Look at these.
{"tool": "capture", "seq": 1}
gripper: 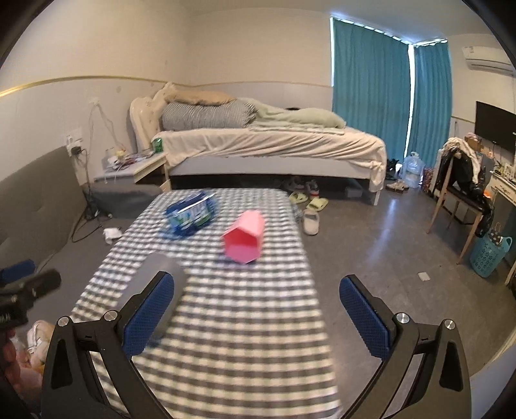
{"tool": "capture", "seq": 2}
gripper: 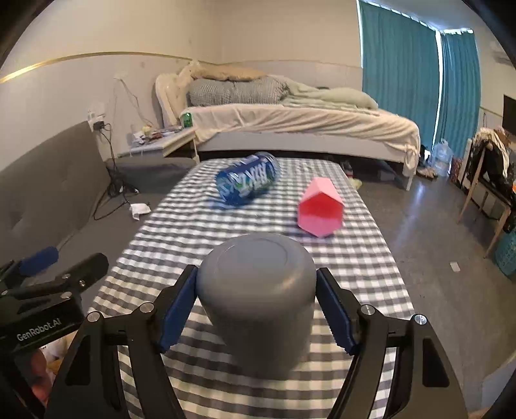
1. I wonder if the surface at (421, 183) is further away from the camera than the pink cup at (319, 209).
yes
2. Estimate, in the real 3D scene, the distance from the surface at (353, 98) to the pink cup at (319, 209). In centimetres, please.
around 190.7cm
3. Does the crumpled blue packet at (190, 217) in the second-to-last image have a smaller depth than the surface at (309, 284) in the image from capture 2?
no
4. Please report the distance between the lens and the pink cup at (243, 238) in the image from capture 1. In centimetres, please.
around 30.7cm
